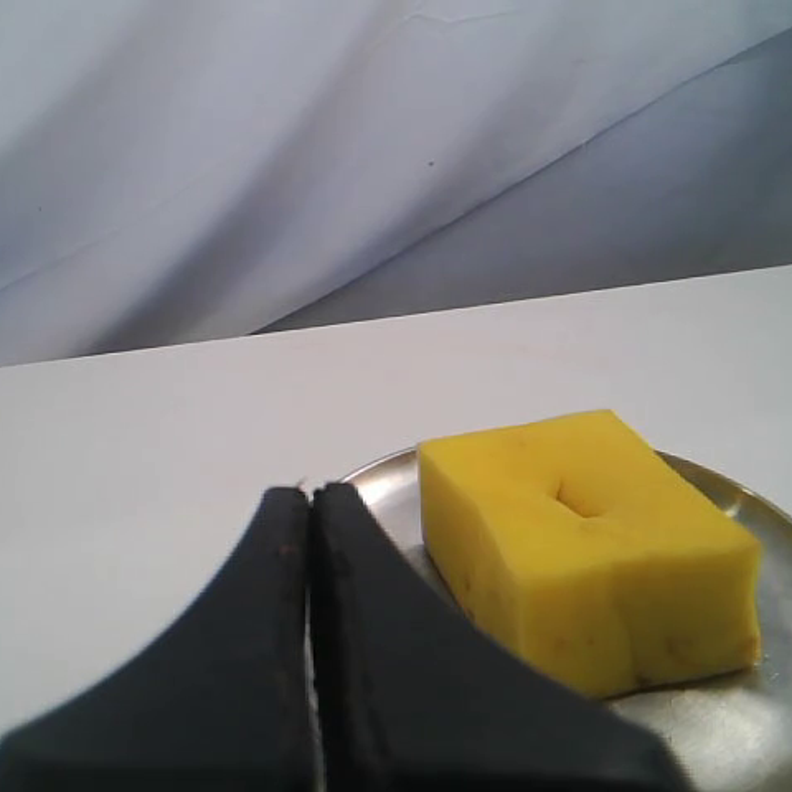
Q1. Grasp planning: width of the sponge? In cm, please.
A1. 9.6 centimetres

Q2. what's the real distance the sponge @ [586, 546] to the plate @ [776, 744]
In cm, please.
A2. 7.1 centimetres

